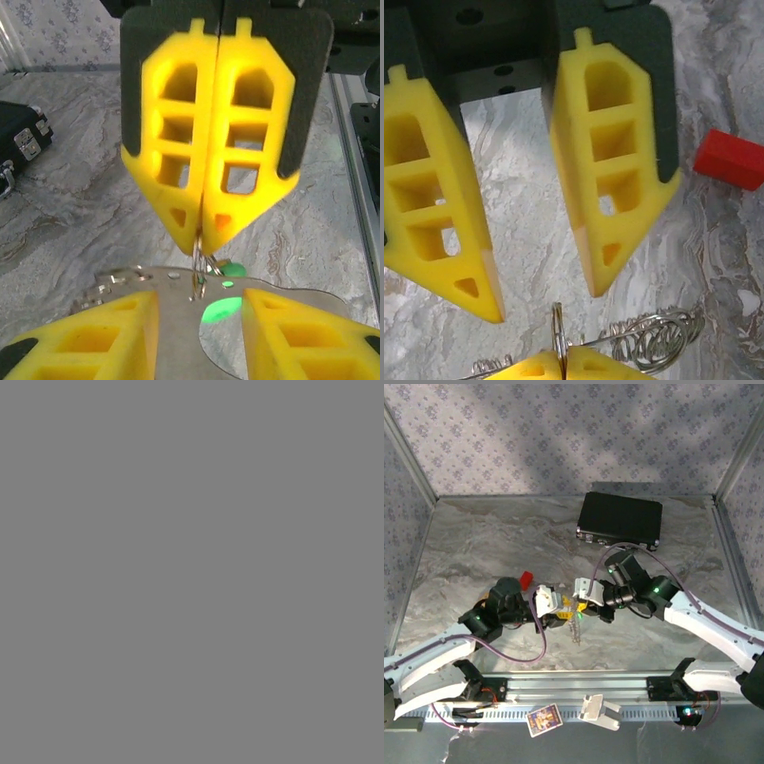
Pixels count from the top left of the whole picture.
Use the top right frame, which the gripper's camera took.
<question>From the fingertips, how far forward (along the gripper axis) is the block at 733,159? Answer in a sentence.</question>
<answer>For the fingertips to be even with the block at 733,159, the arm must advance 24.6 centimetres.</answer>
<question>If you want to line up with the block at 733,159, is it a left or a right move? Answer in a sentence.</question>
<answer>In the photo, the block at 733,159 is found to the right of the gripper.</answer>
